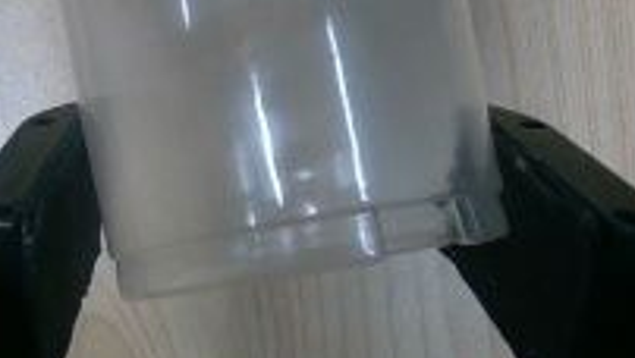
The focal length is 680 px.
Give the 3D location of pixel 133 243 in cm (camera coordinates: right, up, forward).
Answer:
(-2.2, -0.8, 8.0)

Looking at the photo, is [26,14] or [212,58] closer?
[212,58]

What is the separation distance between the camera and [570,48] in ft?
0.67

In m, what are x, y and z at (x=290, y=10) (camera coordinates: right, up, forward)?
(-0.003, 0.019, 0.075)

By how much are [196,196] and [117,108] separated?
0.048ft

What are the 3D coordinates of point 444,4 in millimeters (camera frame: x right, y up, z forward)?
(15, 21, 85)

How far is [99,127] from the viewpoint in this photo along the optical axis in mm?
81

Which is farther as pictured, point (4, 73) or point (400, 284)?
point (400, 284)

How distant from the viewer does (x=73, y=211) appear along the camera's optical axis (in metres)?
0.08

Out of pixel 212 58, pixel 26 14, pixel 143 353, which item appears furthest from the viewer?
pixel 143 353

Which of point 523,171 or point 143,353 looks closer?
point 523,171

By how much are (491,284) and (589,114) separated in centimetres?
12.8

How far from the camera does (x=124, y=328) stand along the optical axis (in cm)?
18.8

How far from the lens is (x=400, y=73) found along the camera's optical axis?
8.0 cm

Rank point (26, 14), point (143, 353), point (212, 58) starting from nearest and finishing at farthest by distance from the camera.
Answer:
point (212, 58) → point (26, 14) → point (143, 353)

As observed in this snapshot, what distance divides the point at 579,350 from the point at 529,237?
0.01 metres

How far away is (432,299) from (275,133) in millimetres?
145

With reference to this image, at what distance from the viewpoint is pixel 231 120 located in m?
0.07

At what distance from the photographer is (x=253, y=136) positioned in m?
0.07

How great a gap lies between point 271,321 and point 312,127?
131 millimetres

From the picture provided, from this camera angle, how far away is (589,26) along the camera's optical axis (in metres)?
0.20

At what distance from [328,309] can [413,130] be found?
0.13m

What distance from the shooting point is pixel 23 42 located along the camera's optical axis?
16.4 cm
